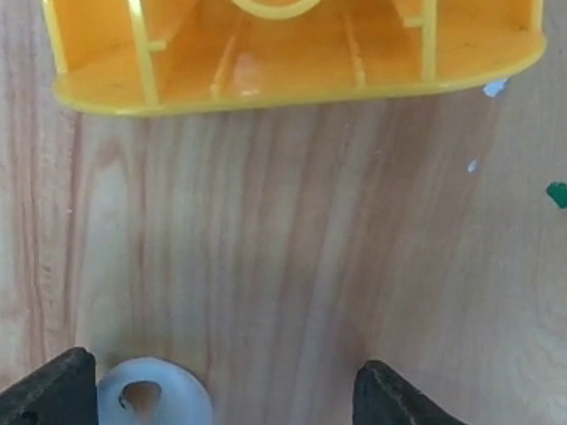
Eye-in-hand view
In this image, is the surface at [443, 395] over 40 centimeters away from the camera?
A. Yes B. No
B. No
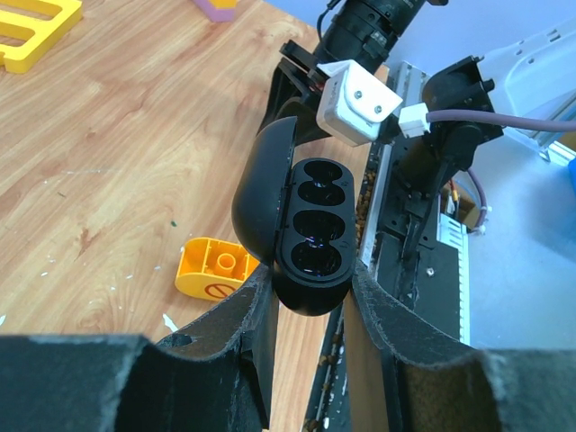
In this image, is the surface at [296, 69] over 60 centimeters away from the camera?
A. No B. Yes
A. No
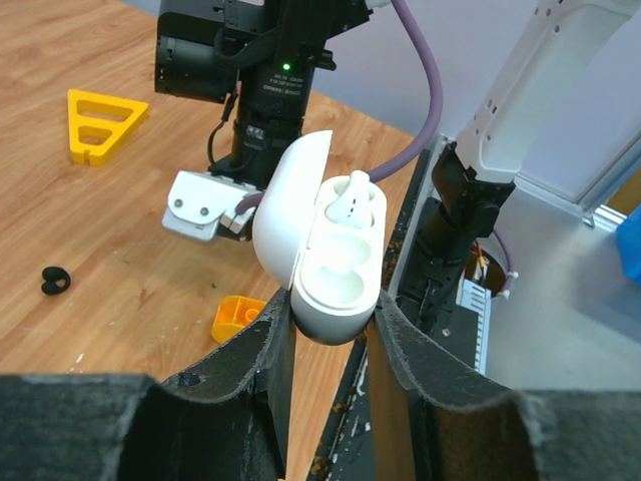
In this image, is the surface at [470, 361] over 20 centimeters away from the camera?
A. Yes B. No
A. Yes
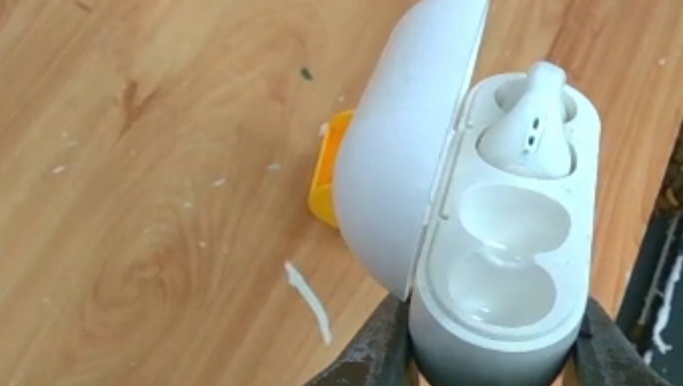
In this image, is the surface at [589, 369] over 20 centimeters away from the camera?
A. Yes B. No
B. No
